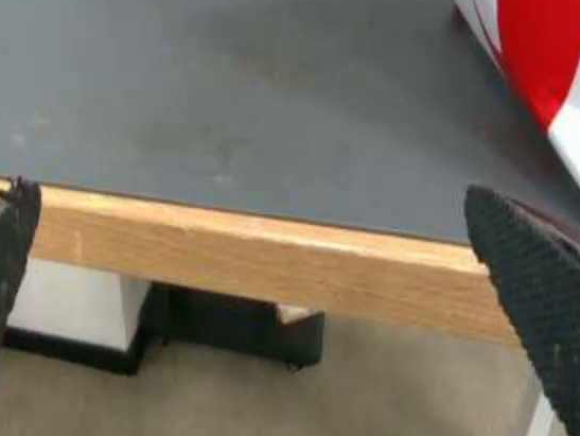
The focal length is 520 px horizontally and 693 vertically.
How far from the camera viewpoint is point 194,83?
32.7cm

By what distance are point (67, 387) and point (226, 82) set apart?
1.016 metres

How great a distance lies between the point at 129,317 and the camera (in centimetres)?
118.1

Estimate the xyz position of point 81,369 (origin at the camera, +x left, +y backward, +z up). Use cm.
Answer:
(50.1, -118.9, -27.4)

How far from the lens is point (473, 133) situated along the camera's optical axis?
30.3 centimetres

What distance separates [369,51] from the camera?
0.387m

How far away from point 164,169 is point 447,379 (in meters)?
1.114

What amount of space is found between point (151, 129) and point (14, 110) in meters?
0.088

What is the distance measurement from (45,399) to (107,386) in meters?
0.143

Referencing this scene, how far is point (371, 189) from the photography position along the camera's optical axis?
258 mm

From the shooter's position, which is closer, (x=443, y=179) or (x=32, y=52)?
(x=443, y=179)

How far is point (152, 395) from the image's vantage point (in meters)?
1.157

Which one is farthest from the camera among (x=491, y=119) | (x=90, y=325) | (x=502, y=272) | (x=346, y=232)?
(x=90, y=325)

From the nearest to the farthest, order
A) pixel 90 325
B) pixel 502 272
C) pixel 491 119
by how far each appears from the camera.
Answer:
pixel 502 272 → pixel 491 119 → pixel 90 325

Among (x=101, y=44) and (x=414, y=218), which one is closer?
(x=414, y=218)

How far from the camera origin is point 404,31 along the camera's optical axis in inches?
16.53

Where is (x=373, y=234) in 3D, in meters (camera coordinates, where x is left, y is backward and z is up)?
(-0.037, -0.240, -0.006)

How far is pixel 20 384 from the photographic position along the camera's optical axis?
1146 mm

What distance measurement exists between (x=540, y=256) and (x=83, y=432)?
1.142 m

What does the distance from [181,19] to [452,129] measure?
22.7 cm

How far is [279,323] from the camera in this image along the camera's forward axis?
1.227 meters

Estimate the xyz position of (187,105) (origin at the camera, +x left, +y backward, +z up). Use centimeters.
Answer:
(6.2, -30.5, 5.1)

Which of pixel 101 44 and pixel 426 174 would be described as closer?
pixel 426 174
